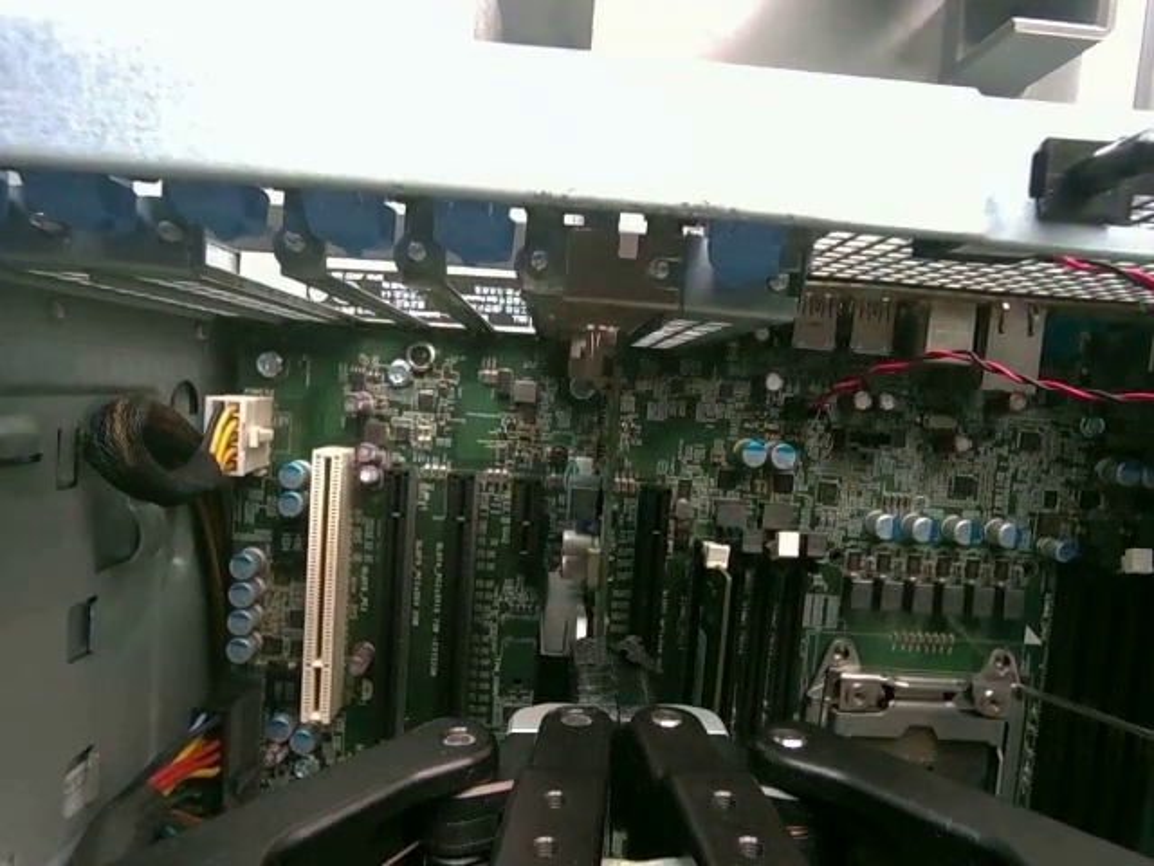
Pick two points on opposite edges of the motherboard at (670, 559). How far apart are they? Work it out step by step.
Actual size ≈ 27.3 cm
Edges: (237, 551), (1059, 568)
Size in pixels = √((1059 − 237)² + (568 − 551)²) = 822 px
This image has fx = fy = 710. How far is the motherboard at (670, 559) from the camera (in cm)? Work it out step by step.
Depth = focal length × actual size / size in pixels = 710 × 27.3 / 822 = 23.6 cm
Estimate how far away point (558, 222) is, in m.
0.117
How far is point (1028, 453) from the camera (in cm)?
23.5
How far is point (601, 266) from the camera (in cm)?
11.7
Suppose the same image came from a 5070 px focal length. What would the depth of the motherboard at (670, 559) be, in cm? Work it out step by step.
Depth = focal length × actual size / size in pixels = 5070 × 27.3 / 822 = 168.4 cm
